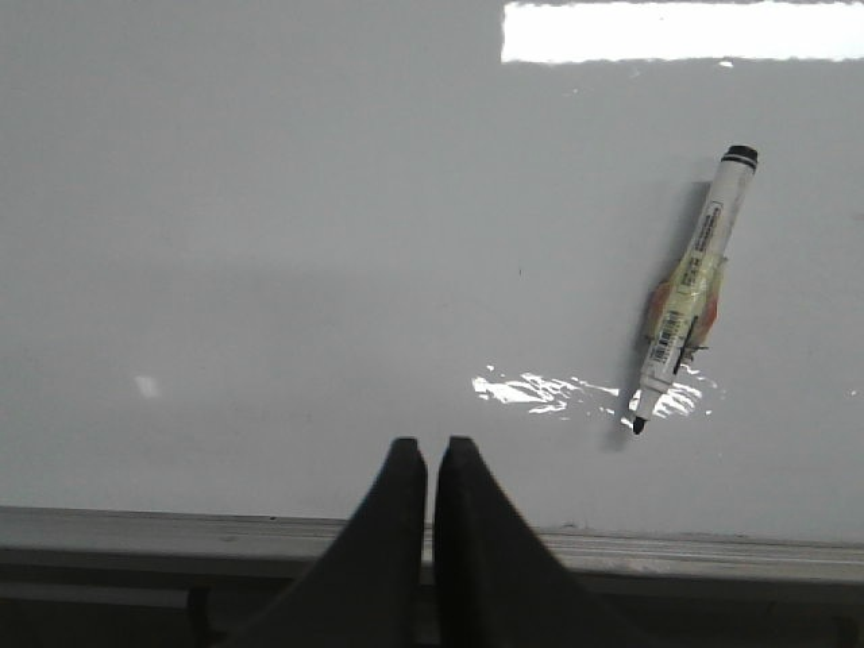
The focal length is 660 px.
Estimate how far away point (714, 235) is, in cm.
29.8
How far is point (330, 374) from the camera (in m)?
0.321
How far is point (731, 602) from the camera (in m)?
0.326
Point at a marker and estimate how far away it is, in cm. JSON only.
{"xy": [682, 311], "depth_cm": 29.6}
